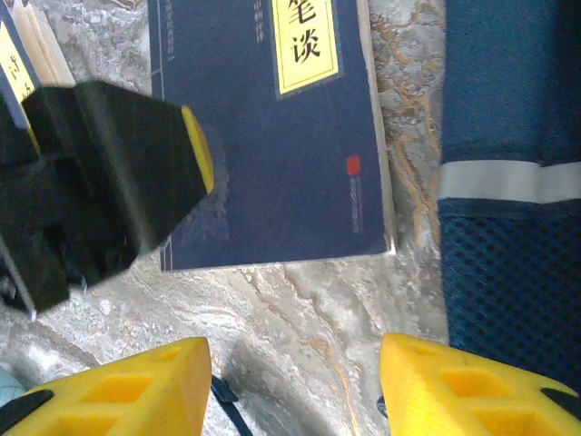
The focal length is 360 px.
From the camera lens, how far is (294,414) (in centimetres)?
16.6

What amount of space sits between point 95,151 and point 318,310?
11.1cm

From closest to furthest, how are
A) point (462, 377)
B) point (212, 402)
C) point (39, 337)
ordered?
point (462, 377), point (212, 402), point (39, 337)

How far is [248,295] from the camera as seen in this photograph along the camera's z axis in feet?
0.594

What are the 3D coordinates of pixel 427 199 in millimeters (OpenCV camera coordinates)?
(55, -7, 144)

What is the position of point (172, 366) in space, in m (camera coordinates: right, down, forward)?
(-0.025, 0.031, 0.073)

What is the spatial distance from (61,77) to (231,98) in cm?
16.1

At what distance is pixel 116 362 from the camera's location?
0.076 metres

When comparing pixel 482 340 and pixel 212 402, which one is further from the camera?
pixel 212 402

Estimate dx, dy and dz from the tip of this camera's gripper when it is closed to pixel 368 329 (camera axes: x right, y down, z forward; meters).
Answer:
(0.032, 0.012, 0.059)

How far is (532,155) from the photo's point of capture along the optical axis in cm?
9.5

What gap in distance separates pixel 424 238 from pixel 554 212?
0.173 feet

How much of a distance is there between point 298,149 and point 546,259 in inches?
3.89

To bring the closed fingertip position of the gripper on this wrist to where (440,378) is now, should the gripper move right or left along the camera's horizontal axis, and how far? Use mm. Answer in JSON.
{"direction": "right", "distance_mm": 28}

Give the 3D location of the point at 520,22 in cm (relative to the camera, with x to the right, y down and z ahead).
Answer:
(6.3, -5.4, 9.7)

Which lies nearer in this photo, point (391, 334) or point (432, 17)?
point (391, 334)

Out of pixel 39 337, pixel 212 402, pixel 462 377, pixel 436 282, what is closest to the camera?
pixel 462 377

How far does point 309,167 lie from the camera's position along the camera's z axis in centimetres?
15.3

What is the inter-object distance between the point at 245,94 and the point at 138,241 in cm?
9.7

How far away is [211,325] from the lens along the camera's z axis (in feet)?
0.626

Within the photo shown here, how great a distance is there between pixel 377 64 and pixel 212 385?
6.91 inches

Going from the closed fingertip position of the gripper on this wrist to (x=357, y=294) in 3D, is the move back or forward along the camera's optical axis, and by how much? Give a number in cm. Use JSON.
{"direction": "forward", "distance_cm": 6.2}

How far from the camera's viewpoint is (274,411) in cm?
17.1

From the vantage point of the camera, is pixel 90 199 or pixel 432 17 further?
pixel 432 17

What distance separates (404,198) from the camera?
148 mm

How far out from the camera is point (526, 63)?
9.6 cm

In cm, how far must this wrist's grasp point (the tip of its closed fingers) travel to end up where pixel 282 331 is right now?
8.0
